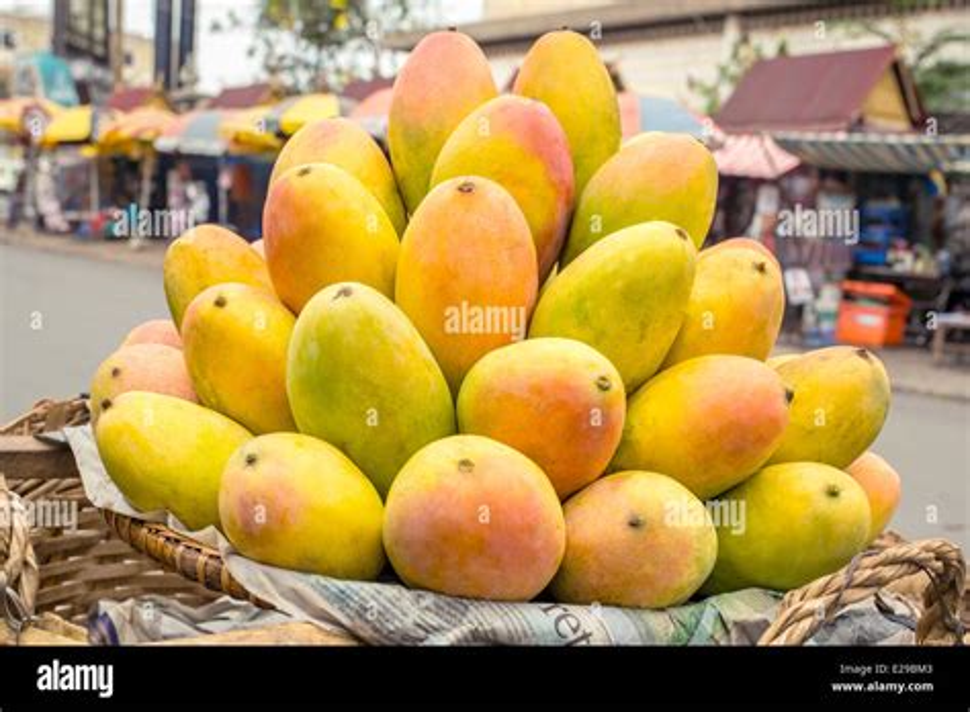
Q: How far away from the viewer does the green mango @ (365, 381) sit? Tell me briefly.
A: The camera sees the green mango @ (365, 381) at a depth of 1.09 metres.
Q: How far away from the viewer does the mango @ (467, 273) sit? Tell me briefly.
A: The camera sees the mango @ (467, 273) at a depth of 1.13 metres.
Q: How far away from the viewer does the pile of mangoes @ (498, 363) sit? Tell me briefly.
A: The camera sees the pile of mangoes @ (498, 363) at a depth of 1.09 metres.
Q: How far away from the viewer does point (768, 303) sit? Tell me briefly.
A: The camera sees point (768, 303) at a depth of 1.20 metres.
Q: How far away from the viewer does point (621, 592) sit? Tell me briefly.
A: The camera sees point (621, 592) at a depth of 1.07 metres.
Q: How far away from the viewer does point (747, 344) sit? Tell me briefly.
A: The camera sees point (747, 344) at a depth of 1.20 metres.
